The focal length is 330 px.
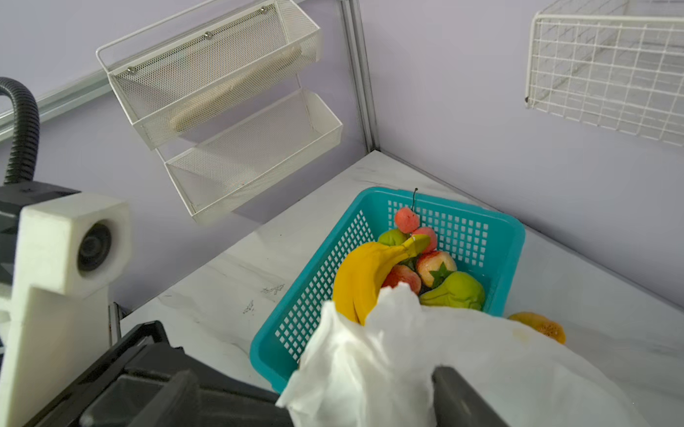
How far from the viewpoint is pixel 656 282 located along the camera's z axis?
1.677 feet

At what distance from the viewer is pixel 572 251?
1.920 ft

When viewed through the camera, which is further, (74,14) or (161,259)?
(161,259)

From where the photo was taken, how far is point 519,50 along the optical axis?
48.2 centimetres

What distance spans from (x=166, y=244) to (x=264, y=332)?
38.3 cm

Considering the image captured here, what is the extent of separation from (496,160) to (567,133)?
13.3 centimetres

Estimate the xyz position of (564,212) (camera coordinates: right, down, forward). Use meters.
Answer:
(0.351, -0.003, 0.565)

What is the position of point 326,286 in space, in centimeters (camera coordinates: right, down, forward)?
(-3.0, 11.4, 55.8)

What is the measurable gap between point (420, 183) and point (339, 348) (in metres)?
0.69

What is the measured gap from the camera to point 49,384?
0.12 metres

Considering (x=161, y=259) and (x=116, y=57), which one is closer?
(x=116, y=57)

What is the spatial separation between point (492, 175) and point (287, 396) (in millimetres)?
618

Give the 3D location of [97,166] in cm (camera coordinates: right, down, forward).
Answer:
(-44.4, -8.0, 55.2)

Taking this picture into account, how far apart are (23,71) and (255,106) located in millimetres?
372

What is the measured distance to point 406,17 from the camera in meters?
0.61

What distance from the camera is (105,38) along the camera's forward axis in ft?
1.58

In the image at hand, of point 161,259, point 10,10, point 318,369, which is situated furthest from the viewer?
point 161,259

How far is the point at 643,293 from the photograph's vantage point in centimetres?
50.0

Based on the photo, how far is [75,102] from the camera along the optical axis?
1.570ft

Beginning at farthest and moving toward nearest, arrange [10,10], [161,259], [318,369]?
[161,259] → [10,10] → [318,369]

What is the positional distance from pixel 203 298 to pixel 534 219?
639mm

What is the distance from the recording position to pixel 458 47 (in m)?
0.56
